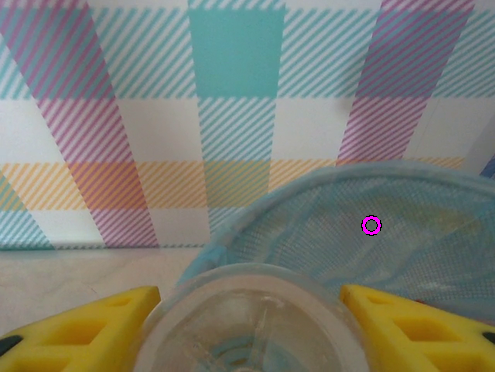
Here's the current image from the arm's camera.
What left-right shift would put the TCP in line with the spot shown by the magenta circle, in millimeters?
right: 97 mm

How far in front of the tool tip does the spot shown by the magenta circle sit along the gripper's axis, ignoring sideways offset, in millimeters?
130 mm

